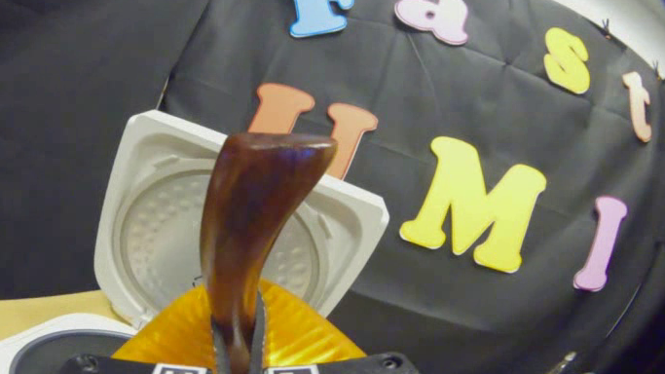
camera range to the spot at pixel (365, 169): 75.0 cm
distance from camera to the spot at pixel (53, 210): 60.2 cm
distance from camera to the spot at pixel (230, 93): 73.8 cm
